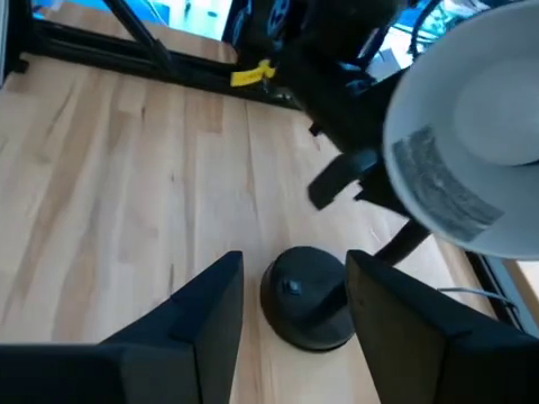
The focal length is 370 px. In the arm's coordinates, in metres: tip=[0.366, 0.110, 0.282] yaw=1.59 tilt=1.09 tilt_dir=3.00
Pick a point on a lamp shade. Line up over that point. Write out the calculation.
Lamp shade: pixel (505, 134)
Spot straight below the gripper: below the image
Gap right in the image ≈ 0.140 m
Gap up in the image ≈ 0.117 m
Image right, in the arm's axes = (cos(yaw), sin(yaw)) = (cos(1.59), sin(1.59)) = (-0.019, 1.000)
Image up, in the arm's axes = (-sin(yaw), cos(yaw)) = (-1.000, -0.019)
Move = gap right × image right + gap up × image up = 0.140 × (-0.019, 1.000) + 0.117 × (-1.000, -0.019) = (-0.120, 0.138) m
New position = tip + move = (0.366, 0.110) + (-0.120, 0.138) = (0.246, 0.248) m
Length of the move = √((-0.120)² + 0.138²) = 0.183 m
Lined up already (within 0.02 m)? 0.183 ≥ 0.02, so no
